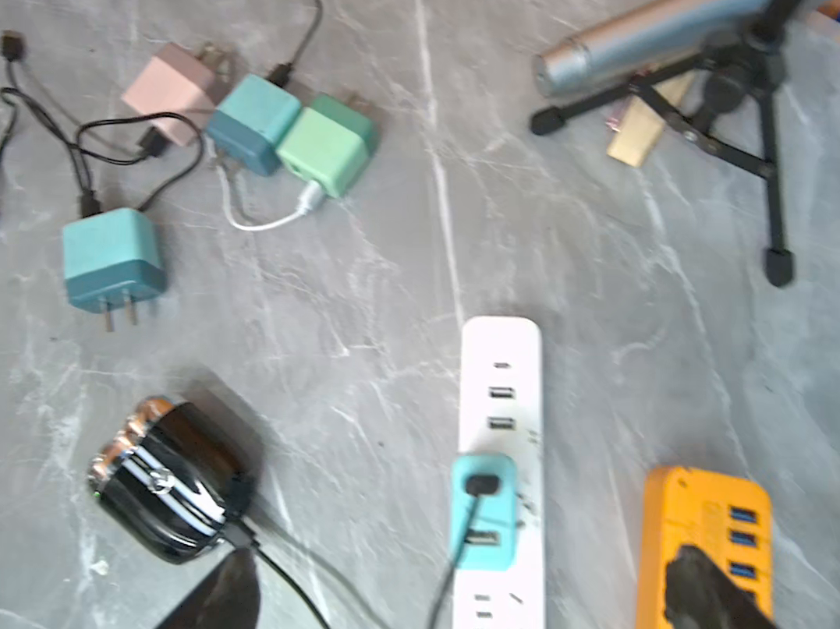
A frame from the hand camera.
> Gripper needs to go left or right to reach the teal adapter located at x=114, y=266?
It's left for the teal adapter located at x=114, y=266.
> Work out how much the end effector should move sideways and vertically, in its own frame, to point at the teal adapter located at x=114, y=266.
It's 19 centimeters to the left and 3 centimeters down in the gripper's frame.
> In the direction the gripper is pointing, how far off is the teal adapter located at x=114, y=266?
Close to 19 centimeters.
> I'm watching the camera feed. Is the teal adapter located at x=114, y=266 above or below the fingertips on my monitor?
The teal adapter located at x=114, y=266 appears above the fingertips in the photo.
